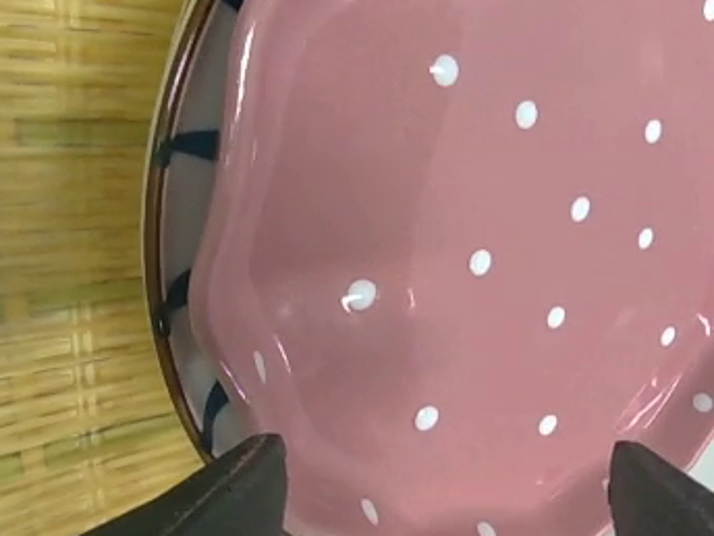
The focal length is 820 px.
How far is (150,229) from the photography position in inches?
6.07

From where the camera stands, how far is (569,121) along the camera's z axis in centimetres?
19.4

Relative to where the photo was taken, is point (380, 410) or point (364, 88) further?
point (380, 410)

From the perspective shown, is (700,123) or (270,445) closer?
(270,445)

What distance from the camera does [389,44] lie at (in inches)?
6.44

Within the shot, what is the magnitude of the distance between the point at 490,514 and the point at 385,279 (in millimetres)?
81

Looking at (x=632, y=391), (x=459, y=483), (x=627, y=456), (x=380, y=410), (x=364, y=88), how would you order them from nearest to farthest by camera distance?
(x=627, y=456) → (x=364, y=88) → (x=380, y=410) → (x=459, y=483) → (x=632, y=391)

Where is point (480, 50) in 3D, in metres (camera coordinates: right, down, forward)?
(0.026, -0.045, 0.176)

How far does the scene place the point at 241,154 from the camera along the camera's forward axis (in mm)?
148

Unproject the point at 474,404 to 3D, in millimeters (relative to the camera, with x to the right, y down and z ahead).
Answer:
(30, 35, 206)

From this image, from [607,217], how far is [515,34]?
5.7 cm

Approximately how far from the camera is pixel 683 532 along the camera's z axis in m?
0.10

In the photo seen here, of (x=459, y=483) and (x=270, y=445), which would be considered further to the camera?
(x=459, y=483)

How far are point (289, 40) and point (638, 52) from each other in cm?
9.5

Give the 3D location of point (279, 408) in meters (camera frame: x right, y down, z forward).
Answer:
(-0.016, 0.029, 0.171)

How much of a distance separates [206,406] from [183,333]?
17mm

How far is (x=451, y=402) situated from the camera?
0.20m

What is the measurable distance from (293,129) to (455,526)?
0.377ft

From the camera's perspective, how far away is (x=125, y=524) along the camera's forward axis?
3.95 inches

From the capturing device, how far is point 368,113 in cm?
16.5

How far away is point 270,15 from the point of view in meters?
0.14

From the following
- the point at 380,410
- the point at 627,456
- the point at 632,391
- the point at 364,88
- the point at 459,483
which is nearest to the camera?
the point at 627,456
